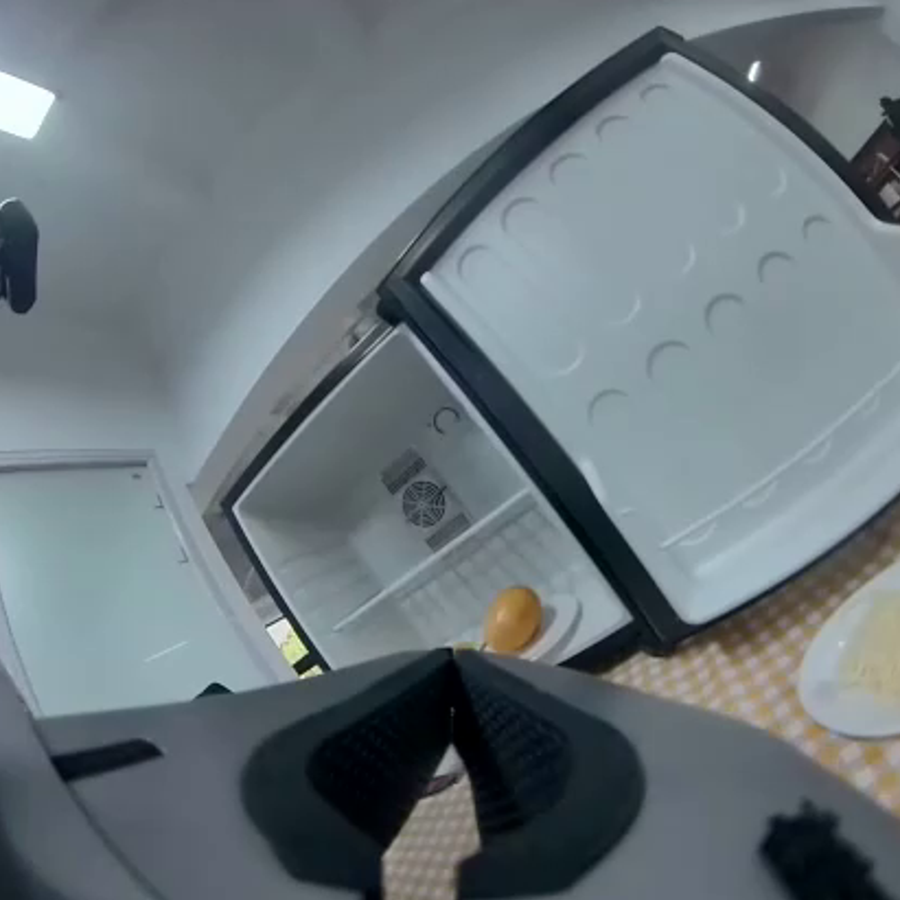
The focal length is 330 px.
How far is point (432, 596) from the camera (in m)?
0.592
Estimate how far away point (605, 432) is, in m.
0.252
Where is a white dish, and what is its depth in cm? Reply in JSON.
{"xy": [563, 627], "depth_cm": 37.5}
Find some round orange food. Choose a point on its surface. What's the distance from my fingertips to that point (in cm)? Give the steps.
Where the fingertips would meet: pixel (435, 637), depth ≈ 10.7 cm
Round orange food: pixel (513, 620), depth ≈ 38.3 cm
Ahead = object depth - fingertip depth = 38.3 - 10.7 = 27.6 cm
Right of the fingertips ≈ 7.8 cm
Down from the fingertips ≈ 11.6 cm
Total distance = sqrt(ahead^2 + right^2 + down^2) = sqrt(27.6^2 + 7.8^2 + 11.6^2) = 30.9 cm
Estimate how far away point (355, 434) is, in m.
0.485
